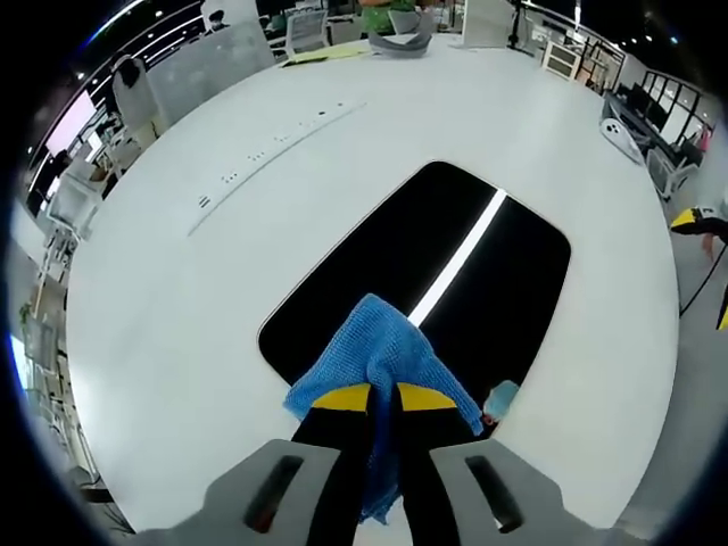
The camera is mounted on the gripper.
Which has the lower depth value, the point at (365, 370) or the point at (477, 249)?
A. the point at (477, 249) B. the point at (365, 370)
B
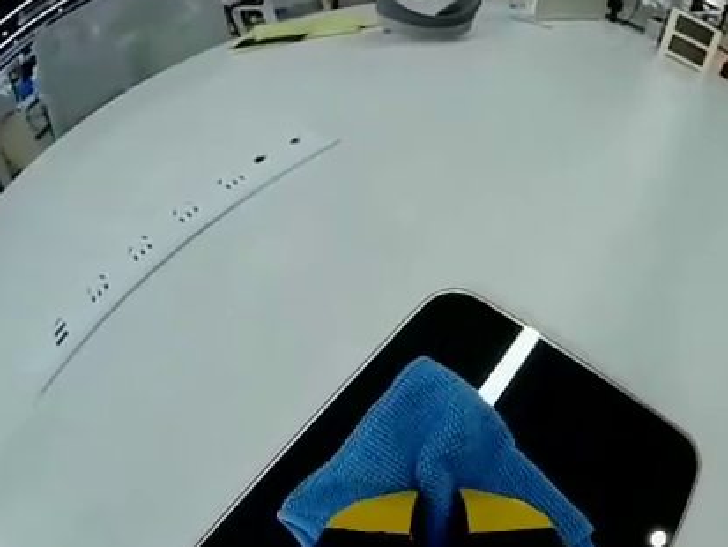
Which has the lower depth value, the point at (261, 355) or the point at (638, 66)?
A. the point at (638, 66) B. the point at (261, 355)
B
